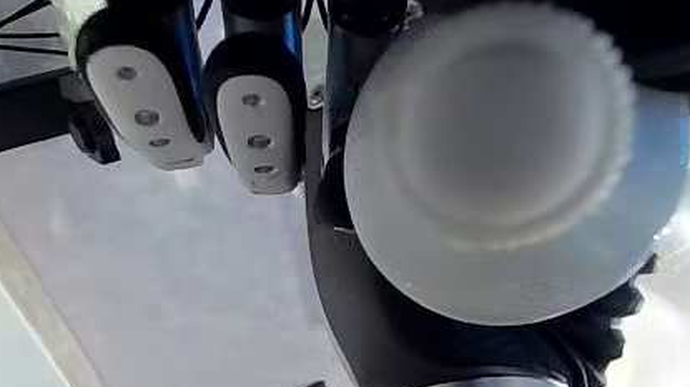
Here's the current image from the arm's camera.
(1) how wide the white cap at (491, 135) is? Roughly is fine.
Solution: Roughly 6 cm
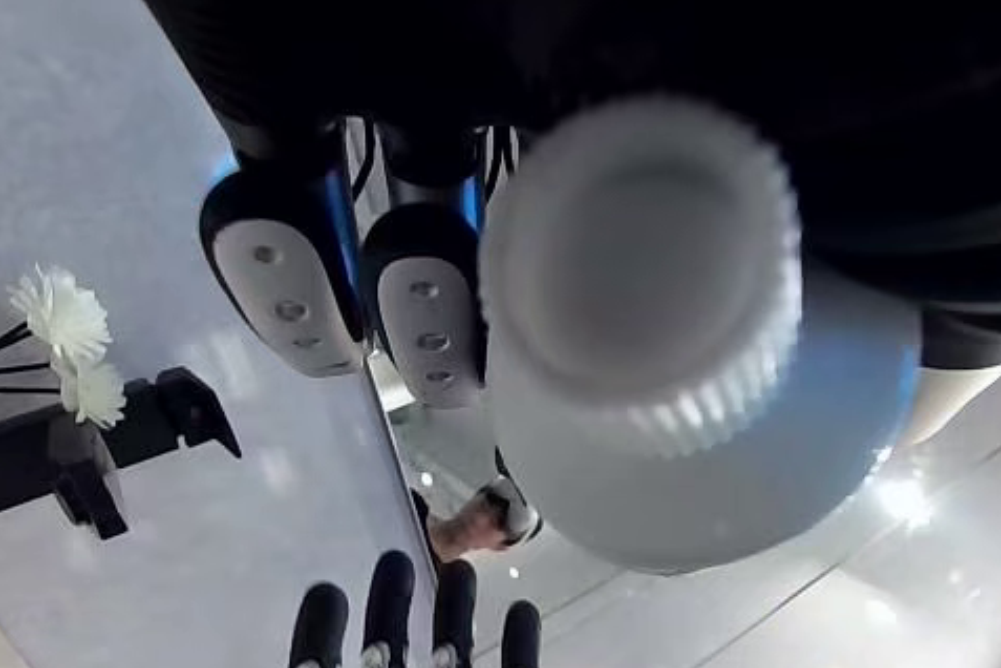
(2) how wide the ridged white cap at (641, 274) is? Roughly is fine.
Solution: Roughly 3 cm
